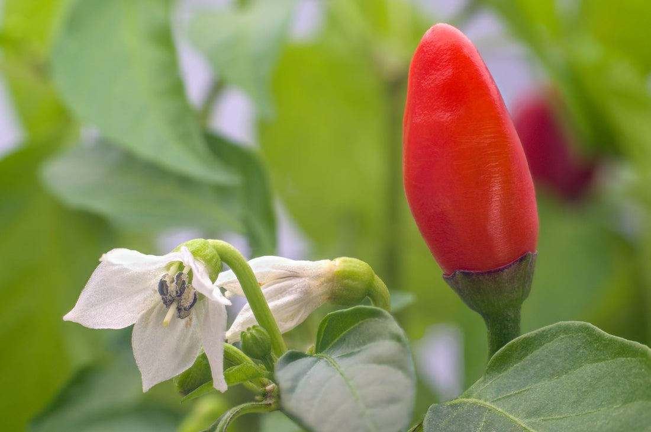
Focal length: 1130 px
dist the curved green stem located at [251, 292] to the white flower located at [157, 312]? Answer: 1.4 cm.
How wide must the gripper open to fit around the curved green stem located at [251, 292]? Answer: 0.2 cm.
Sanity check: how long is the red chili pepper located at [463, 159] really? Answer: 2.7 cm.
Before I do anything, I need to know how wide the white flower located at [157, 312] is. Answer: 1.6 cm.
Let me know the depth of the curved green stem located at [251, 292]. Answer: 11.7 cm.
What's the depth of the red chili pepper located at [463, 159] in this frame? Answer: 12.2 cm.
